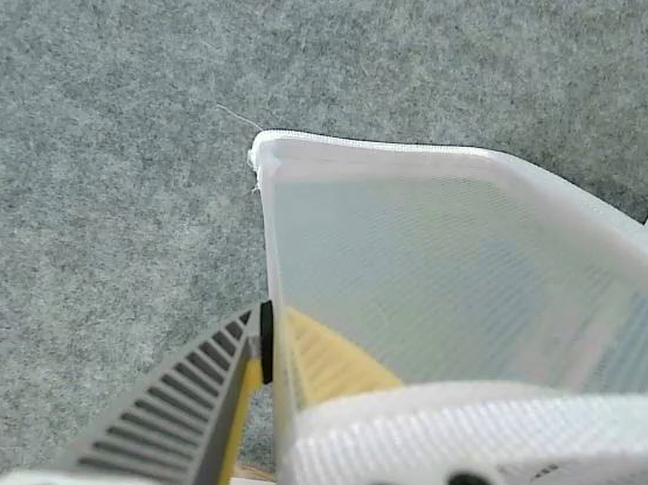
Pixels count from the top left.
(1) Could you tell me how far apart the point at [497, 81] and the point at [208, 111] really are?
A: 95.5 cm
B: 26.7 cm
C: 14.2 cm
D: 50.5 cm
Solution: C
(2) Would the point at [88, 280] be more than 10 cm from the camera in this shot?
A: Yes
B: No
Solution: A
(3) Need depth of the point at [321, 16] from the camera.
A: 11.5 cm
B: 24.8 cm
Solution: B
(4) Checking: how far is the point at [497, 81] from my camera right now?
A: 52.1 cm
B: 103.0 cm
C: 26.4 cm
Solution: C
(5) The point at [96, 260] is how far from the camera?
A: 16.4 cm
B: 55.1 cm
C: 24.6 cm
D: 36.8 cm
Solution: C
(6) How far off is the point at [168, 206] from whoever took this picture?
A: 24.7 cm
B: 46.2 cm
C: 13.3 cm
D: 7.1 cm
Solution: A
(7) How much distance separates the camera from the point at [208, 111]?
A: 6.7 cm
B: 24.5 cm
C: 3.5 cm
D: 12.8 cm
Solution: B
